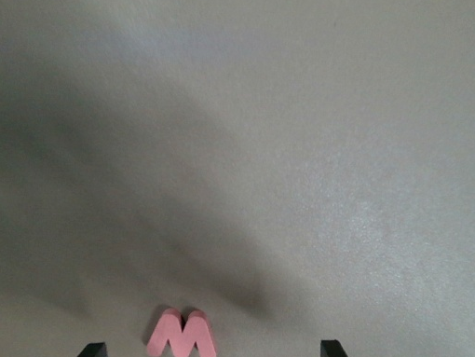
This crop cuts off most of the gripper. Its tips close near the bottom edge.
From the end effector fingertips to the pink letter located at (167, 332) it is 3.2 cm.
